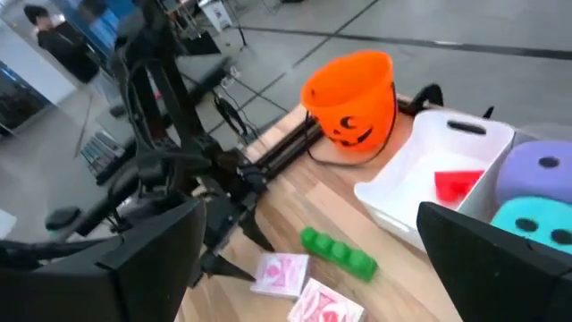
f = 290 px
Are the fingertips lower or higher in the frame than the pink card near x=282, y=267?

higher

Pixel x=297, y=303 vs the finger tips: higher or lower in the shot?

lower

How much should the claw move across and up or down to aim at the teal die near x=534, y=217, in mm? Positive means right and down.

(241, 100)

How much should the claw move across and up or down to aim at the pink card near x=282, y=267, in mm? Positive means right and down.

(-17, 269)

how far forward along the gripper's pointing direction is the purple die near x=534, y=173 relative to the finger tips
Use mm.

199

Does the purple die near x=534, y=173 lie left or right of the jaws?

right

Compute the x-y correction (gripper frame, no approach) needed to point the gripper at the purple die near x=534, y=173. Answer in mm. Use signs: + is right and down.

(264, 69)

